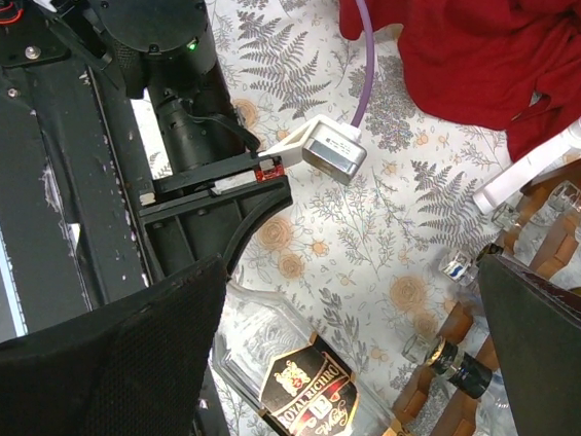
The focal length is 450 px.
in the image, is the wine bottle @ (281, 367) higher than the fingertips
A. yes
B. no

B. no

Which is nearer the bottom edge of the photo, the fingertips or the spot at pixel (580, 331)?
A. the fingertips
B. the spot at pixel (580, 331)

B. the spot at pixel (580, 331)

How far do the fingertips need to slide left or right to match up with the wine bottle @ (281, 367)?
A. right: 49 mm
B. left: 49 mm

B. left: 49 mm

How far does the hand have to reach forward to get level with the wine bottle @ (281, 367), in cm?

2.6 cm

